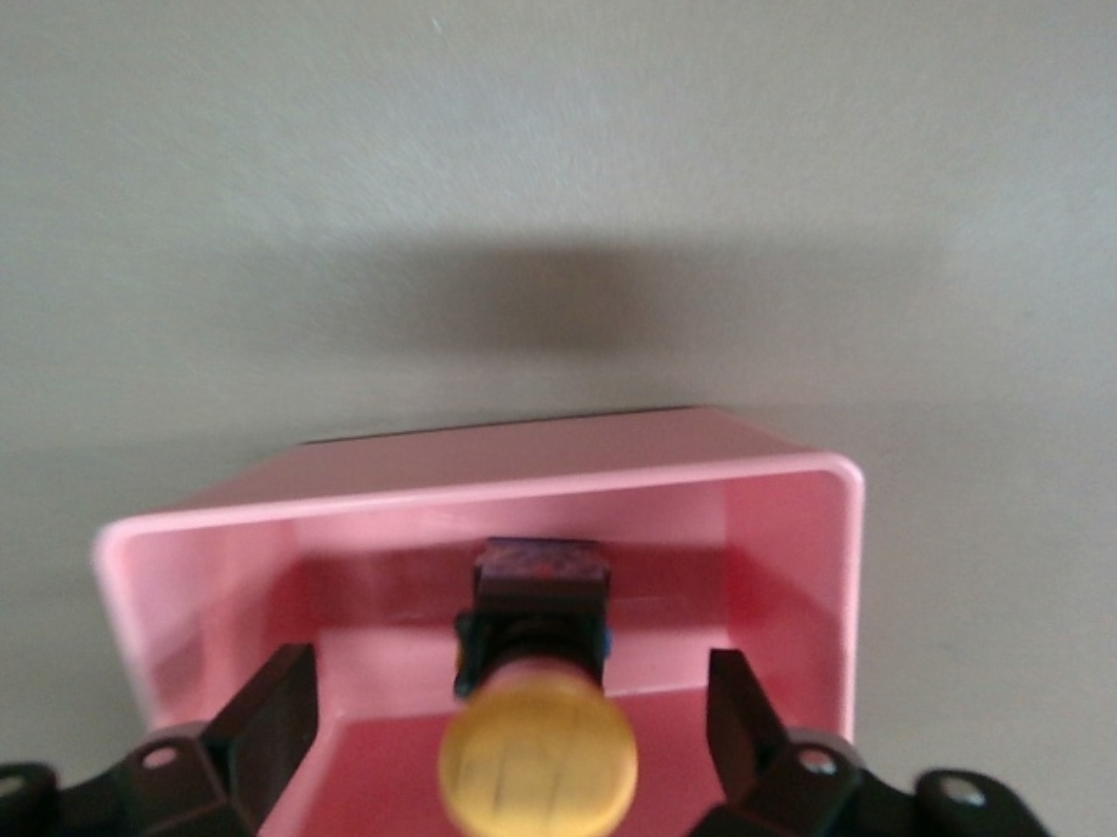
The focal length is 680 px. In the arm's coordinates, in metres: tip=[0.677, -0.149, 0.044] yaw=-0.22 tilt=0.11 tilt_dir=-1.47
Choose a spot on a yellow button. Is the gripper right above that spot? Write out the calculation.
Yellow button: pixel (540, 757)
Where the gripper would land: (518, 666)
Error right in the picture ≈ 0.004 m
Error up in the picture ≈ 0.004 m
Picture right, in the arm's axes = (cos(yaw), sin(yaw)) = (cos(-0.22), sin(-0.22)) = (0.976, -0.218)
Picture up, in the arm's axes = (-sin(yaw), cos(yaw)) = (0.218, 0.976)
Move = error right * picture right + error up * picture up = 0.004 * (0.976, -0.218) + 0.004 * (0.218, 0.976) = (0.005, 0.003) m
New position = tip + move = (0.677, -0.149) + (0.005, 0.003) = (0.682, -0.146) m
Length of the move = sqrt(0.005^2 + 0.003^2) = 0.006 m
Lined up (within 0.02 m)? 0.006 < 0.02, so yes
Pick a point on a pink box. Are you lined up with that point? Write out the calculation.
Pink box: pixel (786, 576)
Where the gripper would land: (518, 666)
Error right in the picture ≈ 0.068 m
Error up in the picture ≈ 0.018 m
Picture right, in the arm's axes = (cos(yaw), sin(yaw)) = (cos(-0.22), sin(-0.22)) = (0.976, -0.218)
Picture up, in the arm's axes = (-sin(yaw), cos(yaw)) = (0.218, 0.976)
Move = error right * picture right + error up * picture up = 0.068 * (0.976, -0.218) + 0.018 * (0.218, 0.976) = (0.070, 0.003) m
New position = tip + move = (0.677, -0.149) + (0.070, 0.003) = (0.747, -0.146) m
Length of the move = sqrt(0.070^2 + 0.003^2) = 0.070 m
Lined up (within 0.02 m)? 0.070 >= 0.02, so no
